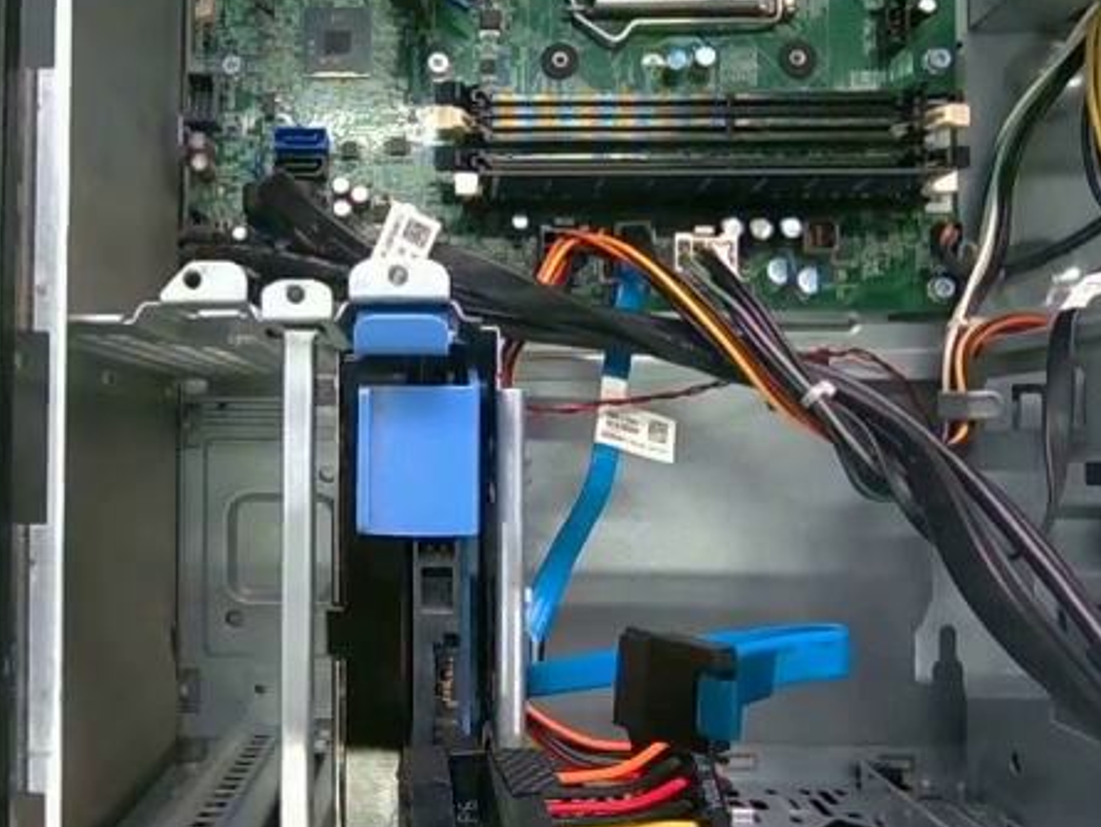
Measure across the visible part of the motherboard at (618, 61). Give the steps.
Real size ~ 24.4 cm
Edge pixels: (189, 61), (956, 61)
Size in pixels = 956 - 189 = 767 px
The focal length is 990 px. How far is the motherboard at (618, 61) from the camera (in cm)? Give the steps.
Depth = focal length * real size / size in pixels = 990 * 24.4 / 767 = 31.5 cm
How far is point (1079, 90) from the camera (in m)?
0.307
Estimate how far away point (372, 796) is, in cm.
17.5
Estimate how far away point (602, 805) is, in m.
0.168
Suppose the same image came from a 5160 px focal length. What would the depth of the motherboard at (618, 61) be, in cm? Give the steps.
Depth = focal length * real size / size in pixels = 5160 * 24.4 / 767 = 164.2 cm
